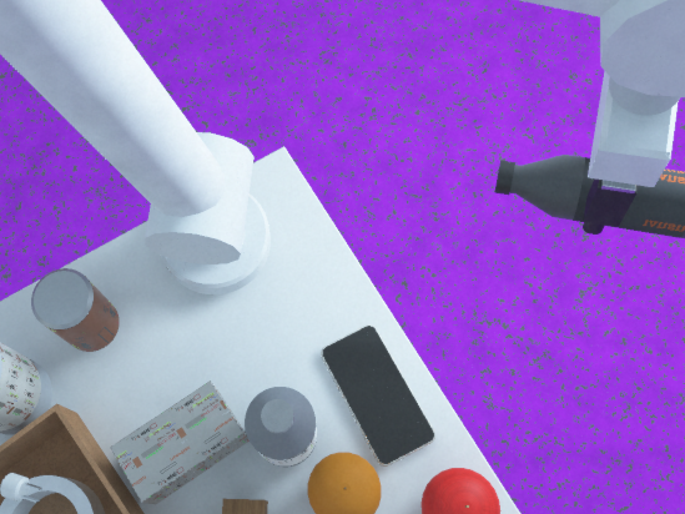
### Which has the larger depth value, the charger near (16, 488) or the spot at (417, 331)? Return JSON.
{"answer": "spot at (417, 331)"}

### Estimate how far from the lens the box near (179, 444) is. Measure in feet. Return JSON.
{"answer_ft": 2.7}

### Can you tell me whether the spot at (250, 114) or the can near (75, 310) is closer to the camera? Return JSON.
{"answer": "can near (75, 310)"}

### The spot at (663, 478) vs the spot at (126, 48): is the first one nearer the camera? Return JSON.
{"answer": false}

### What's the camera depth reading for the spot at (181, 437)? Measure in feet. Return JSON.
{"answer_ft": 2.7}

